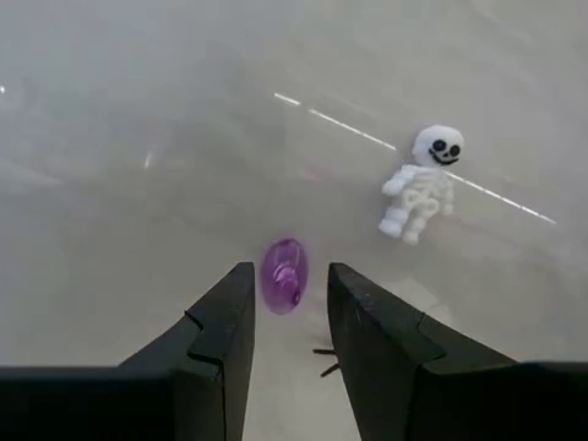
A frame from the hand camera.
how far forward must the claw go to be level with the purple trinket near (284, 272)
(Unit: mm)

15 millimeters

